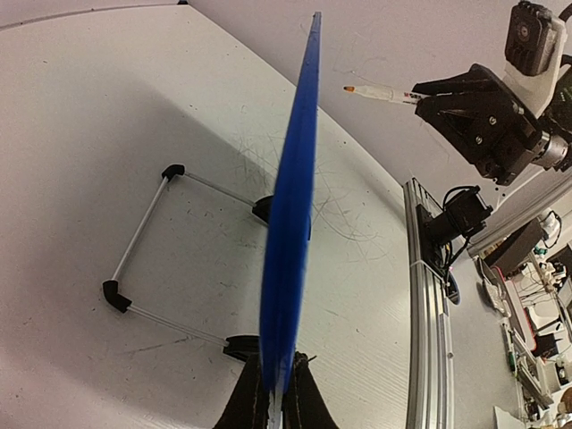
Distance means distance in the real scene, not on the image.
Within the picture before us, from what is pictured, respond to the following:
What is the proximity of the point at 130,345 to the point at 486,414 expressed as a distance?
1.957 ft

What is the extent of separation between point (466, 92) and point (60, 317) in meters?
0.331

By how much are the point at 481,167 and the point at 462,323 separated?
1.393 feet

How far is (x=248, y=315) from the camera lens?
10.11 inches

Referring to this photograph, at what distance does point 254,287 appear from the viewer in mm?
279

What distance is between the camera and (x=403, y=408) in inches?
11.58

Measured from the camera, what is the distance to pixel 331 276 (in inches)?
14.01

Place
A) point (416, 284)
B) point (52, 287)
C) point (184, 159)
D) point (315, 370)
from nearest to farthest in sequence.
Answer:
point (52, 287), point (315, 370), point (184, 159), point (416, 284)

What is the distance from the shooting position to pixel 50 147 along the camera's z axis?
0.220 metres

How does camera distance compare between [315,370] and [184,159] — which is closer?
[315,370]

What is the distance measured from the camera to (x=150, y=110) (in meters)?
0.329

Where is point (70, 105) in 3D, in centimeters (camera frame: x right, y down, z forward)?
(-21.9, -10.9, 25.6)

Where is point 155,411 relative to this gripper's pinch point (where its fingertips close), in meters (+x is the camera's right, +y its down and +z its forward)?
(-0.084, 0.085, 0.069)

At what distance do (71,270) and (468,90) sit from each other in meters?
0.334

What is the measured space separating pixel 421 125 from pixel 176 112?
56.3 centimetres

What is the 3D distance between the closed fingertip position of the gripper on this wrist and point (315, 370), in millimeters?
200

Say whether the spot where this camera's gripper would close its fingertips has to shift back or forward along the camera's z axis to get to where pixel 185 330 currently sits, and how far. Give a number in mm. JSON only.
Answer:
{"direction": "forward", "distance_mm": 120}

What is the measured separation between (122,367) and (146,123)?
0.253m

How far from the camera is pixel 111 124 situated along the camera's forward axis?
0.279 m

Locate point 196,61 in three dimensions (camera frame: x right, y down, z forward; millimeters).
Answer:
(-141, -253, 466)

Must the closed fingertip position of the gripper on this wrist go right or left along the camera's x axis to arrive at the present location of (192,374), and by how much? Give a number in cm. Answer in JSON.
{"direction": "left", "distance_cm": 6.4}

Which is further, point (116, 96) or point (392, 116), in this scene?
point (392, 116)

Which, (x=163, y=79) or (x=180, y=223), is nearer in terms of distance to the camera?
(x=180, y=223)

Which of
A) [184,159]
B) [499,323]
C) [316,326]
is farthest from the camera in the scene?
[499,323]

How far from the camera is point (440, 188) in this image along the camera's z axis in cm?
72.1

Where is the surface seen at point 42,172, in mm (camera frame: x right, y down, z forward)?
(-201, -31, 204)

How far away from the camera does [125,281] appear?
0.206 meters
